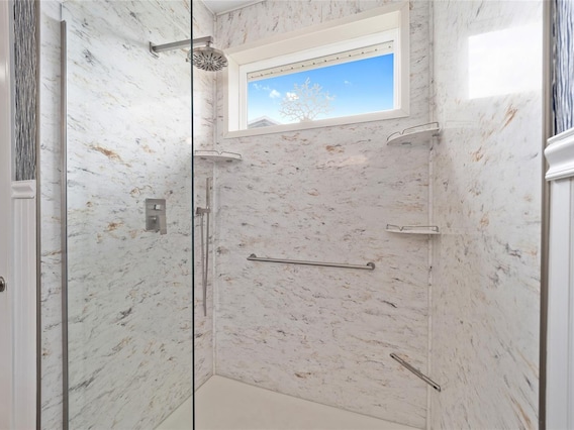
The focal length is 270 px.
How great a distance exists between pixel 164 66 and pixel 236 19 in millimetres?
1153

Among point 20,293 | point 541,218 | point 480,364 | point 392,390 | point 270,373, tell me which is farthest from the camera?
point 270,373

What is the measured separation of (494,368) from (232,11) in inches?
94.3

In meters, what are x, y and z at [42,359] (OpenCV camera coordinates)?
(-0.93, 0.56, 1.02)

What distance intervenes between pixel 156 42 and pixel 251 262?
1325 millimetres

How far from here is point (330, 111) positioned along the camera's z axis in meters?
1.74

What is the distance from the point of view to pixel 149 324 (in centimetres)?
105

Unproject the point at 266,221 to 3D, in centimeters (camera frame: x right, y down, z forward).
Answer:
(-14, 4, 182)

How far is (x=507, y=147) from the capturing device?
68 centimetres

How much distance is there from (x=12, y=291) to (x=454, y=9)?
2101 mm

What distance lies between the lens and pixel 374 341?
1566 mm

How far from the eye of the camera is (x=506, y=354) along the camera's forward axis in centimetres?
67

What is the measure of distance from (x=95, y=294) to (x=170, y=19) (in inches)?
46.0

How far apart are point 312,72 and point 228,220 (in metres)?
1.19

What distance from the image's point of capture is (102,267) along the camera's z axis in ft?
3.56

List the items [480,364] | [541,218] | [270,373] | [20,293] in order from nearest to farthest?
[541,218]
[480,364]
[20,293]
[270,373]

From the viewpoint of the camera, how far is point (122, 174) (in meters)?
1.08

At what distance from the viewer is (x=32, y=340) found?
102 centimetres

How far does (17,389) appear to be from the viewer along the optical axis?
1039mm

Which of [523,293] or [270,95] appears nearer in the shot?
[523,293]

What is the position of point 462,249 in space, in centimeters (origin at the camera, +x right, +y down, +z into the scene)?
(67, 13, 102)

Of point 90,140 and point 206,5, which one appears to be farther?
point 206,5

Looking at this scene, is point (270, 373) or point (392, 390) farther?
point (270, 373)
